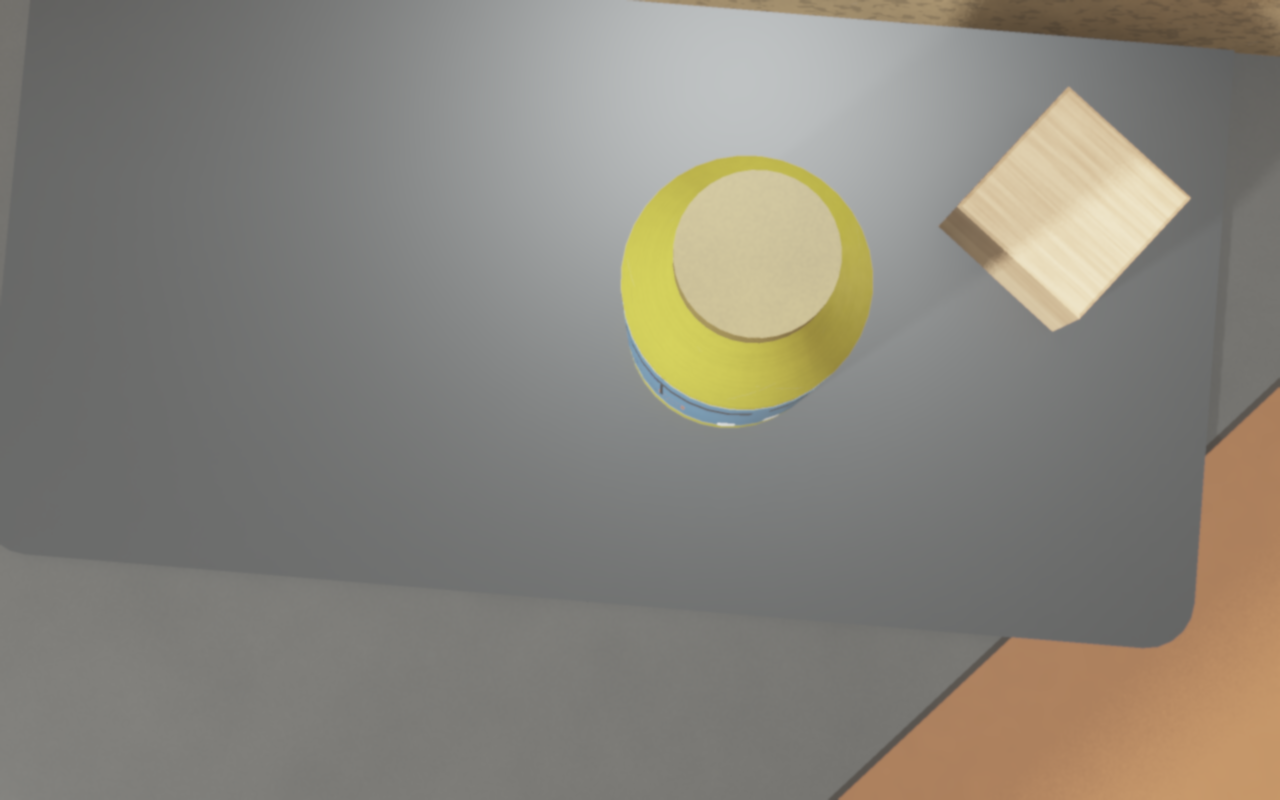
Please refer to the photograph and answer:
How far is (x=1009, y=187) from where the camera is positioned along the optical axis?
537 mm

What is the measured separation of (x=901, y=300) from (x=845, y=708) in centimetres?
10.0

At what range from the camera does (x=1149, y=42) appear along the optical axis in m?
0.575

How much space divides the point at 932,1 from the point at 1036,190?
0.172 ft

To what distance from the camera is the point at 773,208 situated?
0.420 m

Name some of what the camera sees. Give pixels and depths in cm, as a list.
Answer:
- bottle (743, 289): 41.9 cm

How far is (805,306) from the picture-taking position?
16.49 inches

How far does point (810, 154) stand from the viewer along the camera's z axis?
575mm

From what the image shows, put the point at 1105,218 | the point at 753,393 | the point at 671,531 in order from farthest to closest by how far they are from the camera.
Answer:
the point at 671,531 → the point at 1105,218 → the point at 753,393

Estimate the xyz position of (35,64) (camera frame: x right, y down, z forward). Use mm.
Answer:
(-148, -82, 577)

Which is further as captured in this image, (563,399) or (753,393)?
(563,399)

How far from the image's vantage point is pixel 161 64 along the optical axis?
0.577 m

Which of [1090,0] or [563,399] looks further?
[563,399]

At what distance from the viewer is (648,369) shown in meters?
0.498

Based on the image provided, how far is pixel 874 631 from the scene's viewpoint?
57.2 cm

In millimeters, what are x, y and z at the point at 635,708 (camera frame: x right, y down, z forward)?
(-1, 75, 571)

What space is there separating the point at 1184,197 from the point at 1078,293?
0.033 meters

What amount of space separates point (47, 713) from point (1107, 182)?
28.2cm
